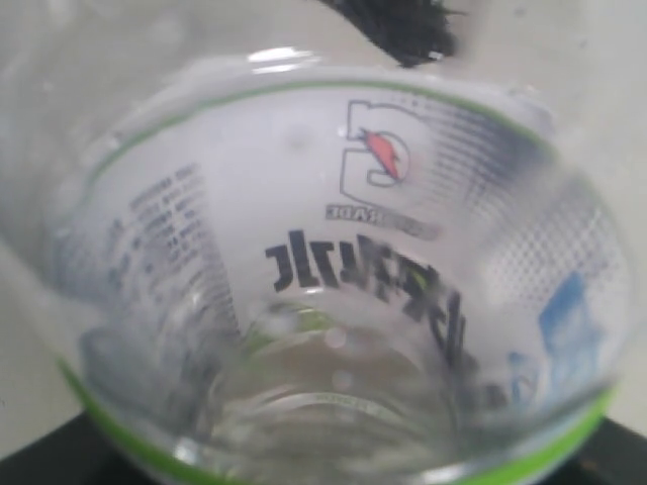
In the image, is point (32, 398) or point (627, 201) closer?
point (32, 398)

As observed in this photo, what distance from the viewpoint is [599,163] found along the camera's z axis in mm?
327

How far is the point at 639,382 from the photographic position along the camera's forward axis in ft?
0.744

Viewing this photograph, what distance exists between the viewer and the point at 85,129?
343 millimetres

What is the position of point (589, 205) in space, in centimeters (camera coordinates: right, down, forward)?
(16.0, -0.9, 30.0)

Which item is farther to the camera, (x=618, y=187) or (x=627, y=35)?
(x=627, y=35)

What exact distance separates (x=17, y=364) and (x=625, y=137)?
38.7cm

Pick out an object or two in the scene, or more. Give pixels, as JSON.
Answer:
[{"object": "bottle", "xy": [334, 263]}]

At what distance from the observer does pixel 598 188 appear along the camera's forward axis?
0.311m

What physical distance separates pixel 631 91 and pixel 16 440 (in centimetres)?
44.8

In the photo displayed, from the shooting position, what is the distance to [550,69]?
402mm

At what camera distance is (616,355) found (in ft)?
0.778

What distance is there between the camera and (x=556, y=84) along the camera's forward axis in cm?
38.8

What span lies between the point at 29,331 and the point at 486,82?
34.2cm

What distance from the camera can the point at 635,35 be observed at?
445 mm

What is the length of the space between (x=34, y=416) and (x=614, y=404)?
0.251 metres

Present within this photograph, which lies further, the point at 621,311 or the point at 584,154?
the point at 584,154

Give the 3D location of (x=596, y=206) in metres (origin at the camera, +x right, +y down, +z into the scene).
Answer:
(0.164, -0.008, 0.300)
